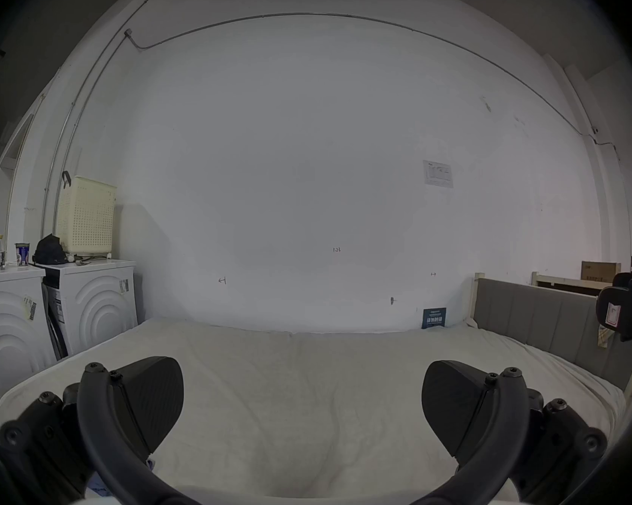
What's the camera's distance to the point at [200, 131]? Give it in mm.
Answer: about 1129 mm
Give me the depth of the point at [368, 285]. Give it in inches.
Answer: about 46.0 in
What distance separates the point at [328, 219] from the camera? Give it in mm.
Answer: about 1163 mm
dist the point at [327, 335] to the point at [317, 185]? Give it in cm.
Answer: about 81.5 cm
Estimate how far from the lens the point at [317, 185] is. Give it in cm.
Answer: about 116.0 cm
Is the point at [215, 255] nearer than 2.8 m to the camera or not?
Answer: yep
